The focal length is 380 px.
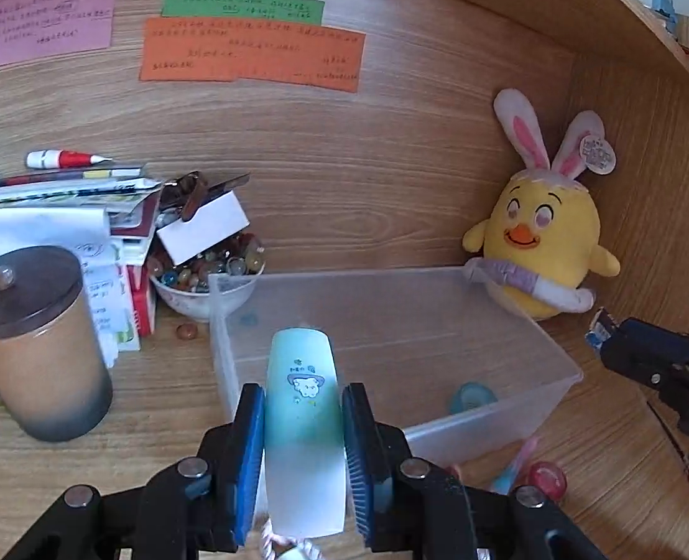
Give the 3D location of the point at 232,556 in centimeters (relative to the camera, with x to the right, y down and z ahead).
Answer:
(-6.0, 15.8, 17.0)

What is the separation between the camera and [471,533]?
5.4 centimetres

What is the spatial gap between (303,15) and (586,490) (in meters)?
0.485

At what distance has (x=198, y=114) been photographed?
0.313 metres

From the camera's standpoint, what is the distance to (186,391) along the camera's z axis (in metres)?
0.269

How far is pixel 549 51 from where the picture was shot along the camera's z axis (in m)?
0.394

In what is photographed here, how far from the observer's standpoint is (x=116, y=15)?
0.752ft

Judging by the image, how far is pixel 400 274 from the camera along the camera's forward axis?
1.090 ft

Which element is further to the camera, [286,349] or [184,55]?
[184,55]

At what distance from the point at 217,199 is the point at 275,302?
0.097 m

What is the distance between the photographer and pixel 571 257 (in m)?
0.374

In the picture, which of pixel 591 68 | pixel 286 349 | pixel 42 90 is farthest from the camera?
pixel 591 68

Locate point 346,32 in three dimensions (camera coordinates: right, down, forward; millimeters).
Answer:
(8, -241, 317)

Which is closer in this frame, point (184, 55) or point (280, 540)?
point (280, 540)

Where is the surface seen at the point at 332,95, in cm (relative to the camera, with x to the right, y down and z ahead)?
(-0.8, -18.4, 35.1)

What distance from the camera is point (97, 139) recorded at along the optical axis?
0.284 meters

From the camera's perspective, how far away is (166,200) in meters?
0.308

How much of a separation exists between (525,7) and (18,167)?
1.736 feet

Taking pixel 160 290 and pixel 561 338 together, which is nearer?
pixel 160 290

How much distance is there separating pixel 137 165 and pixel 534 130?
1.460ft

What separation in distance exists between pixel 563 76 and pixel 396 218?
0.331 metres

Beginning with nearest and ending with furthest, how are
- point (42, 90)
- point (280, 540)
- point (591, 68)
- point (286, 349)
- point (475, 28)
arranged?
point (286, 349) → point (280, 540) → point (42, 90) → point (475, 28) → point (591, 68)

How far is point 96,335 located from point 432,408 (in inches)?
10.44
